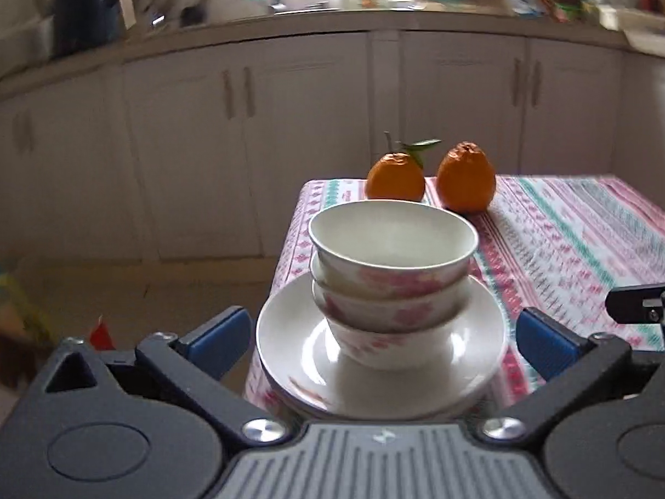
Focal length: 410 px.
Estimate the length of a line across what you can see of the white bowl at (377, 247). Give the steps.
Actual size ≈ 9.8 cm
Opposite edges: (317, 249), (475, 249)
Apparent size = 475 - 317 = 158 px
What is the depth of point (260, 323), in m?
0.278
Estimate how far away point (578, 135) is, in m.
1.214
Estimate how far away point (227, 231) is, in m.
1.239
